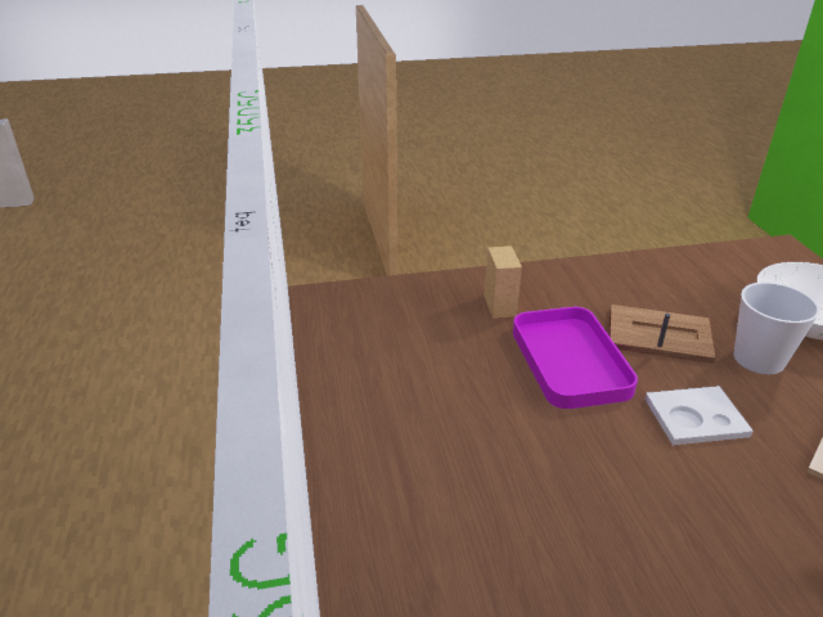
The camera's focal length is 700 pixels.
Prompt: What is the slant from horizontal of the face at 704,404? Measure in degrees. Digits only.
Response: 0

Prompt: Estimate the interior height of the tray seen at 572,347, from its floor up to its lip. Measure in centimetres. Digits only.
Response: 2.0

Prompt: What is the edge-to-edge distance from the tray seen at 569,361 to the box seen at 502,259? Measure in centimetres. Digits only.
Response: 2.1

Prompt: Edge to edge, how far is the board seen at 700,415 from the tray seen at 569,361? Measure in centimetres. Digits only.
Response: 1.4

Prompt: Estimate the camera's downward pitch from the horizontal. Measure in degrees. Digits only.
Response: 35

